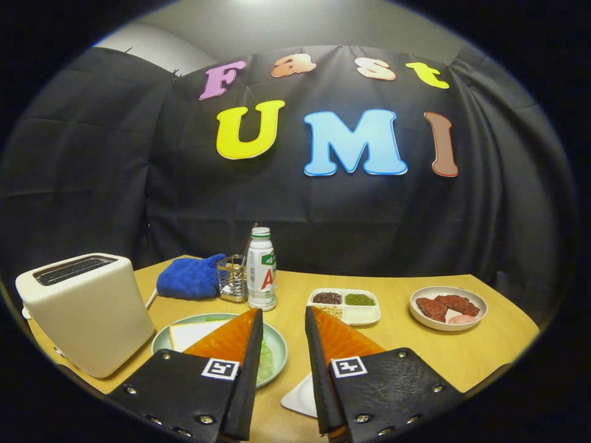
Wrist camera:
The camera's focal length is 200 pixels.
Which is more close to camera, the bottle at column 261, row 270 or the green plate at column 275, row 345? The green plate
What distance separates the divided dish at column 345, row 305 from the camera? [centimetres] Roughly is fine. 39 centimetres
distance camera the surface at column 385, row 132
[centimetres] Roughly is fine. 62 centimetres
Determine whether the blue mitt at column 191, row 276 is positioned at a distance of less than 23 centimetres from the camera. No
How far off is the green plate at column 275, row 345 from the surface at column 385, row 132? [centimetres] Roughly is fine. 78 centimetres
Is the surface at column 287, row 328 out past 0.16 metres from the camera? Yes
